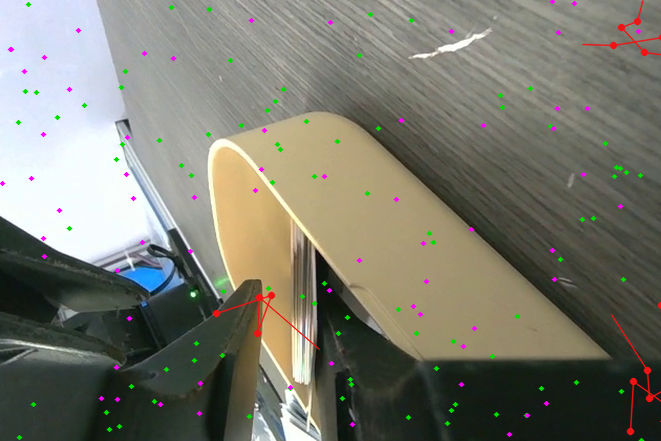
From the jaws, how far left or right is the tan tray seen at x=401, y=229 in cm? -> right 3.0
